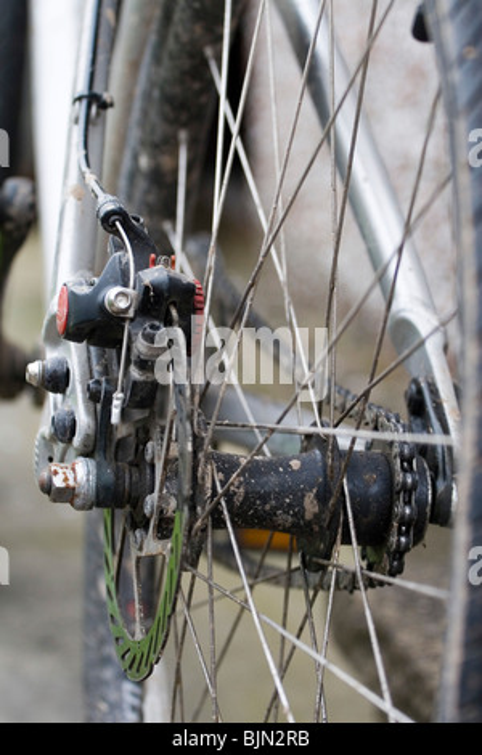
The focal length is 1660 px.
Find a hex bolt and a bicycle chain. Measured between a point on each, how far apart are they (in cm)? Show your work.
Hex bolt: at (71, 484), depth ≈ 73.2 cm
Bicycle chain: at (400, 477), depth ≈ 71.5 cm
Gap in the image plane ≈ 14.4 cm
Depth gap = 73.2 - 71.5 = 1.7 cm
Total distance = √(gap in the image plane² + depth gap²) = √(14.4² + 1.7²) = 14.5 cm
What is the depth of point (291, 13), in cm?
85.5
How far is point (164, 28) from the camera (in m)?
0.960
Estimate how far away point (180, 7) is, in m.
0.943
